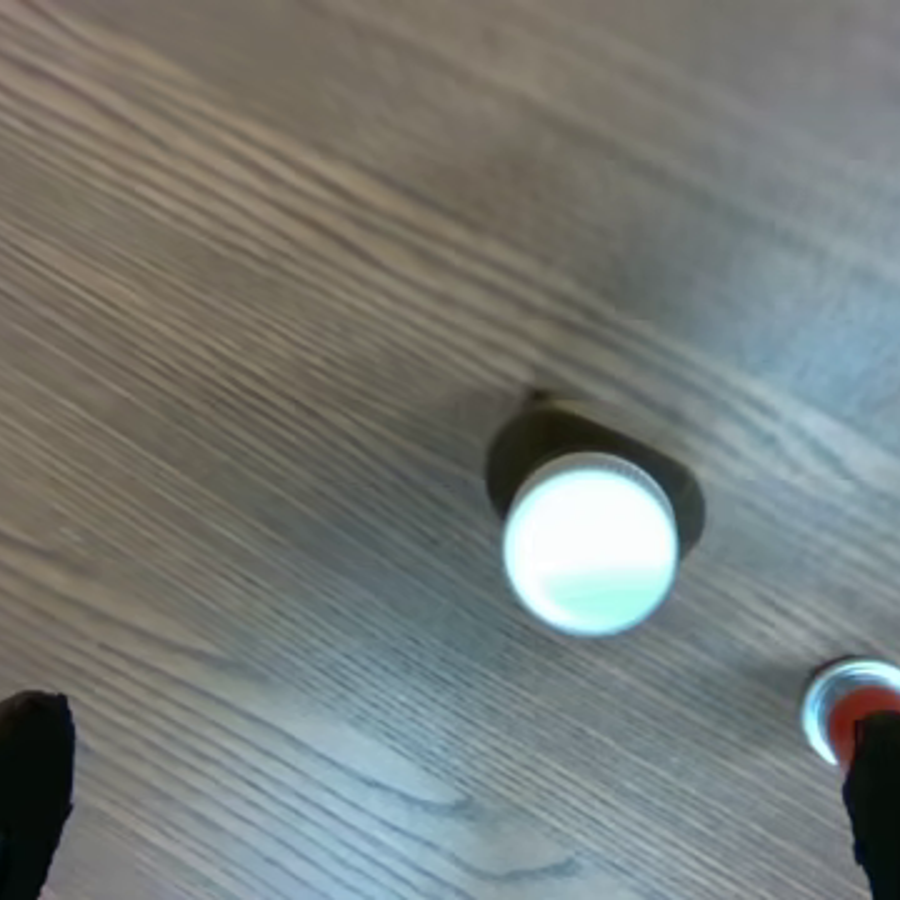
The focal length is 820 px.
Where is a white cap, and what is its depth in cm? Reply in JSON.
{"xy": [591, 526], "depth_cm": 14.5}
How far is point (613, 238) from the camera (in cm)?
23.6
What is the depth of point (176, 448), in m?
0.270
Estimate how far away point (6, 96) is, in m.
0.264
